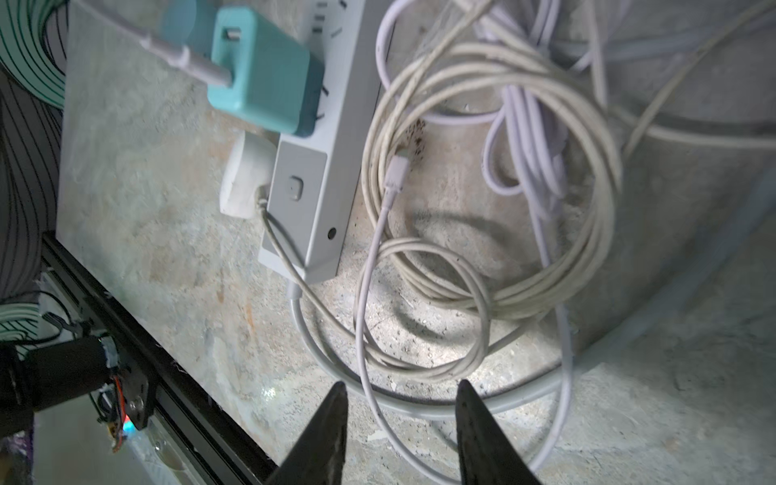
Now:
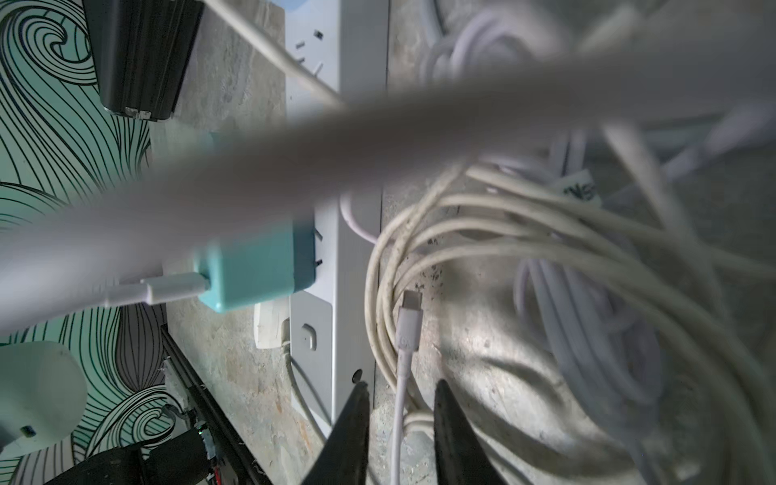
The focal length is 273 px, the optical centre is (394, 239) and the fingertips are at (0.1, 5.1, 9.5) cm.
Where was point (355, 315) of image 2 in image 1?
[343, 173]
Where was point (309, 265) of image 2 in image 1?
[311, 116]
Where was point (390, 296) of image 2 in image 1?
[390, 138]
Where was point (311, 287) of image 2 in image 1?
[307, 139]
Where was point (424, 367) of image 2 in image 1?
[395, 228]
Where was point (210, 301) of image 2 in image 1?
[228, 99]
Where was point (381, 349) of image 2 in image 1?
[370, 189]
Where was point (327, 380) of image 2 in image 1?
[307, 231]
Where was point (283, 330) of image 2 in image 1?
[257, 195]
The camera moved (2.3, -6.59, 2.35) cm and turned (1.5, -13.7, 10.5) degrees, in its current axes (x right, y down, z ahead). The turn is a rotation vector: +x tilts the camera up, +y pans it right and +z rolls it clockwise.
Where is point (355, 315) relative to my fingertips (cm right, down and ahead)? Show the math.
Match in image 1: (343, 173)
Lens distortion: small, but non-square pixels can throw off triangulation
Depth ≈ 14.4 cm
Right of the camera ≈ -2.1 cm
Down from the camera ≈ 3.7 cm
From the fingertips = (right, down, depth) − fingertips = (-2.1, 3.7, 14.4) − (0.1, 5.1, 9.5) = (-2.2, -1.4, 4.9) cm
Would closing now pinch that exact spot? no
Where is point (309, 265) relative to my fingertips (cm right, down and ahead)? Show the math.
Match in image 1: (311, 116)
Lens distortion: small, but non-square pixels can throw off triangulation
Depth ≈ 13.7 cm
Right of the camera = (x − centre x) × depth ÷ focal length = (309 − 394) × 13.7 ÷ 273 = -4.3 cm
Down from the camera = (y − centre y) × depth ÷ focal length = (265 − 239) × 13.7 ÷ 273 = 1.3 cm
From the fingertips = (right, down, depth) − fingertips = (-4.3, 1.3, 13.7) − (0.1, 5.1, 9.5) = (-4.4, -3.8, 4.2) cm
Would closing now pinch that exact spot? no
